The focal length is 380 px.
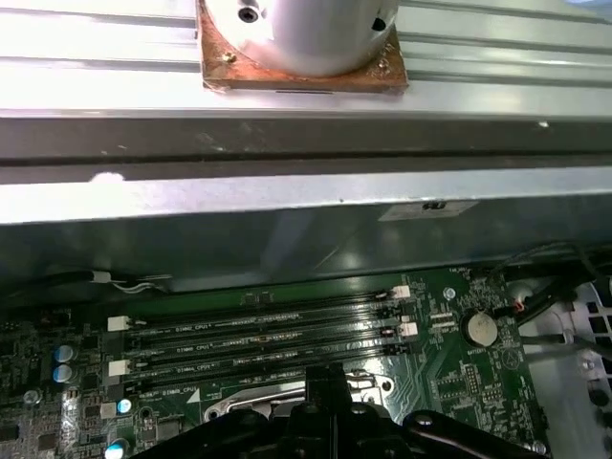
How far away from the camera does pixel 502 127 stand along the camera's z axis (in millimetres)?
84

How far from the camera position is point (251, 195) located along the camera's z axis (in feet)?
0.23

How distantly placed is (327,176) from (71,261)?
0.11 m

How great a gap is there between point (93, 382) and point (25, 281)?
6.8cm

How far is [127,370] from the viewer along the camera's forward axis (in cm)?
17.5

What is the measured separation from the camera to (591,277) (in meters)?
0.26

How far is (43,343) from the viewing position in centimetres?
18.4

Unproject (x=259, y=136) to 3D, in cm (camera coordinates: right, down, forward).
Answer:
(-0.8, -1.8, 7.1)

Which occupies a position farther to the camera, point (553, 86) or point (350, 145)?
point (553, 86)

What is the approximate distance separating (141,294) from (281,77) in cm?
18.0

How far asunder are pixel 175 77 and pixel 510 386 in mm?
300

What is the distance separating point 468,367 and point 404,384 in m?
0.04

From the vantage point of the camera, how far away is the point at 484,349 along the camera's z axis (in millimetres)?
230

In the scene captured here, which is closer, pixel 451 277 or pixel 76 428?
pixel 76 428

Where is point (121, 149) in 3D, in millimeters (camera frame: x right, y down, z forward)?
(-32, -15, 66)

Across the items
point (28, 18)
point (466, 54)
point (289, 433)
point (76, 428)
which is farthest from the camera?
point (466, 54)

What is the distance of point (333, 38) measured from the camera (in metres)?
0.25

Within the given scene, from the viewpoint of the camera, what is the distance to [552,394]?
0.808ft

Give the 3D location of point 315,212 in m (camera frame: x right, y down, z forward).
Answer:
(0.002, -0.004, 0.075)

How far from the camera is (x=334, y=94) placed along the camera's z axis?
292 mm

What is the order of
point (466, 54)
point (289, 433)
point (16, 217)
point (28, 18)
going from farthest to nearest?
point (466, 54)
point (28, 18)
point (289, 433)
point (16, 217)

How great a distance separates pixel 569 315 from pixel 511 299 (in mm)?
64

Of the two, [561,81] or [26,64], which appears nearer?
[26,64]
